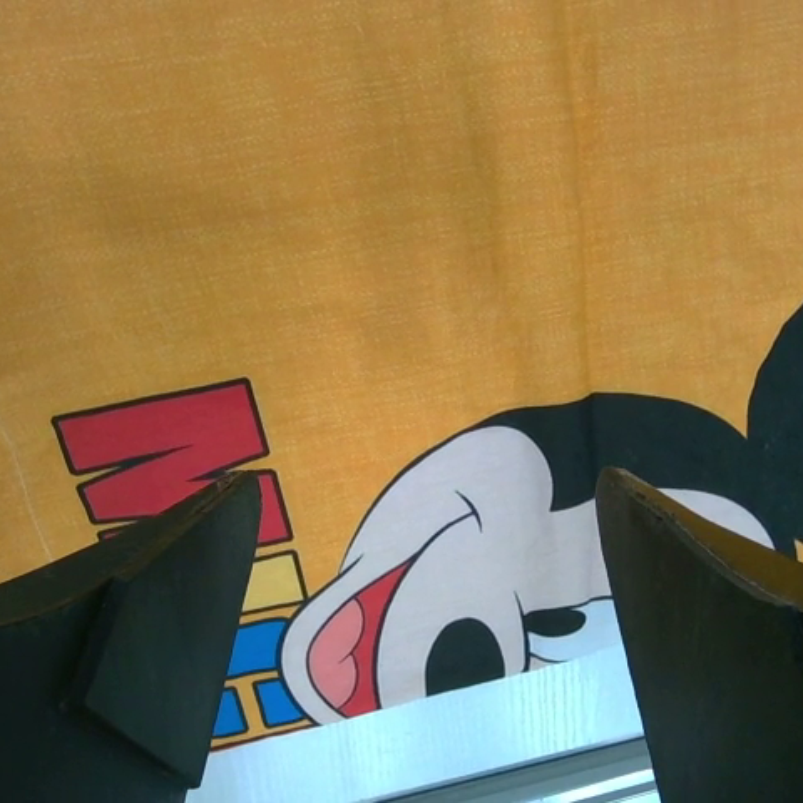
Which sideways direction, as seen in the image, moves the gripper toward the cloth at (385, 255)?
Left.
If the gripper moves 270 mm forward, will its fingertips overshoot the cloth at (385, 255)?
Yes.
